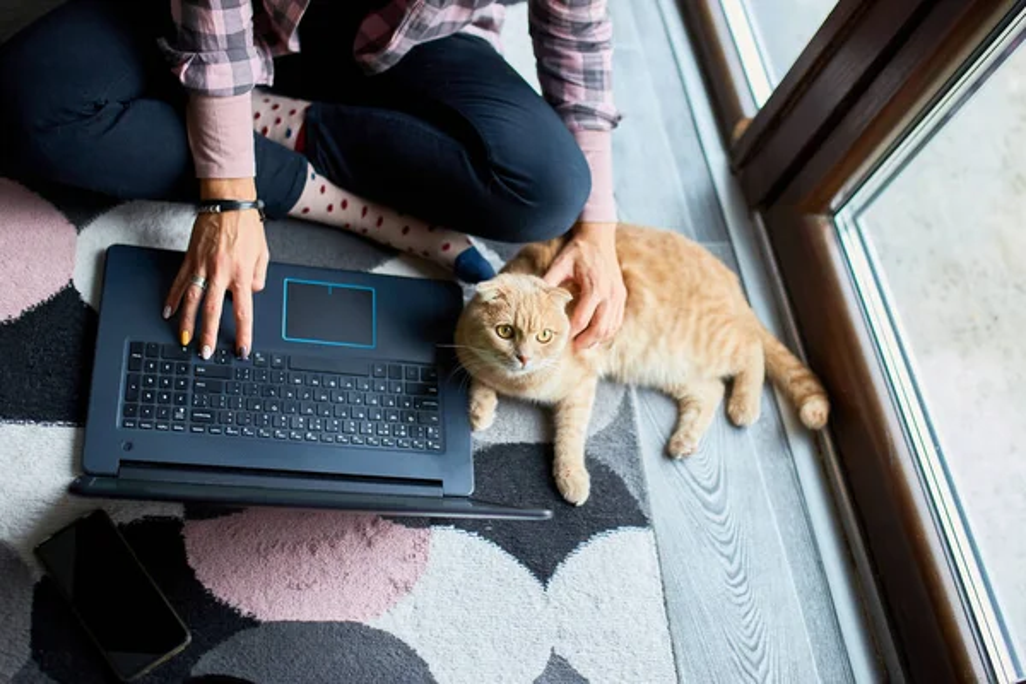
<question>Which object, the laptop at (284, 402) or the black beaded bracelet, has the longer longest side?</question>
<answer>laptop</answer>
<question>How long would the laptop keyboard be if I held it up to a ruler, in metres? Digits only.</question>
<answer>0.30</answer>
